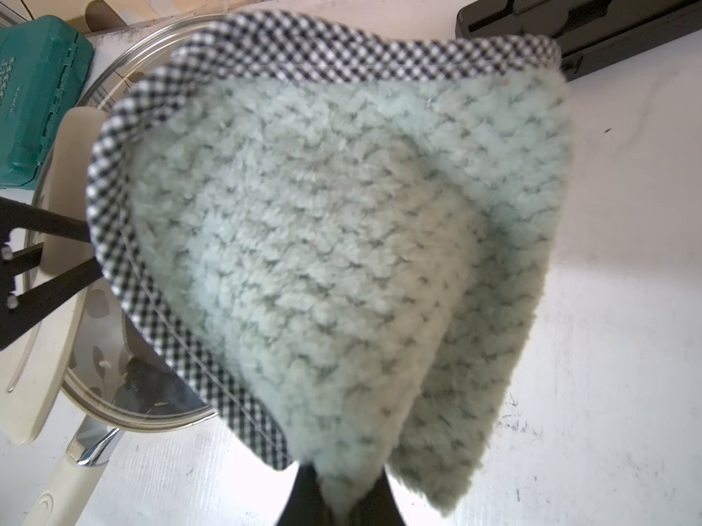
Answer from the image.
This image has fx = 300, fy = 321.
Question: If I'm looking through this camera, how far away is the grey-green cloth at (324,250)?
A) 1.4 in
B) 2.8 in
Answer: B

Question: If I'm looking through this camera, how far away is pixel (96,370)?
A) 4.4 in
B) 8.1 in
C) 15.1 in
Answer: B

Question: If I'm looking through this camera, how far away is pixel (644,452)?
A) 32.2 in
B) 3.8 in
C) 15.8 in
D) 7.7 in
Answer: D

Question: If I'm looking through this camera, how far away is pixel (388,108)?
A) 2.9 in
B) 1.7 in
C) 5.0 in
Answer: A

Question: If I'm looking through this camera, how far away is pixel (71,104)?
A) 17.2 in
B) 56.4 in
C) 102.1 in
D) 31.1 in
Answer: A

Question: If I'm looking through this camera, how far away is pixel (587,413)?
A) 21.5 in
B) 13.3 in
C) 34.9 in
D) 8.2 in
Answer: D

